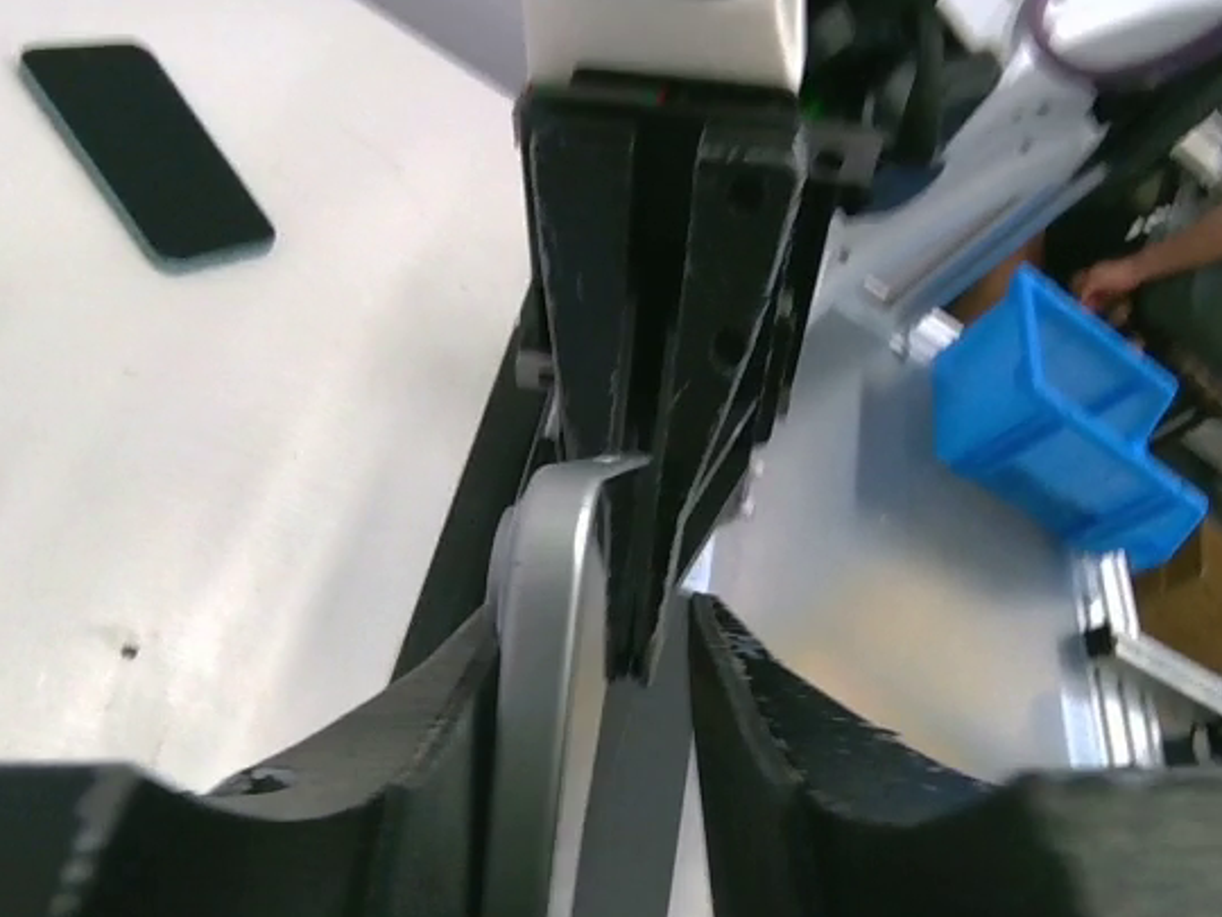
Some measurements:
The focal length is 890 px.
Prompt: width of the blue bin? Round it.
Response: 25 centimeters

Prompt: Between the blue bin and the phone, which is nearer the lens?
Response: the phone

